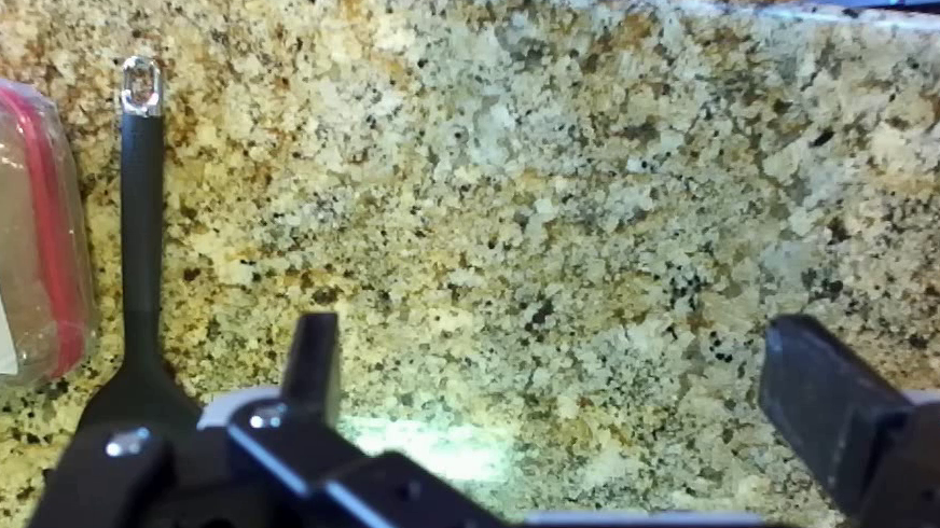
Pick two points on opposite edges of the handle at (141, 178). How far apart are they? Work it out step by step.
Real size ~ 16.8 cm
Endpoints: (139, 57), (146, 354)
Size in pixels = sqrt((146 - 139)**2 + (354 - 57)**2) = 297 px
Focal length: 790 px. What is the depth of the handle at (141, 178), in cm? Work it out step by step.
Distance = focal length * real size / size in pixels = 790 * 16.8 / 297 = 44.7 cm
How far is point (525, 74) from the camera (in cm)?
42.4
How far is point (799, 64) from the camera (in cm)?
41.8
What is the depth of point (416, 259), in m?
0.455
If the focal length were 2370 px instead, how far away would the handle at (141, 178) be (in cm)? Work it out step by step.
Distance = focal length * real size / size in pixels = 2370 * 16.8 / 297 = 134.1 cm
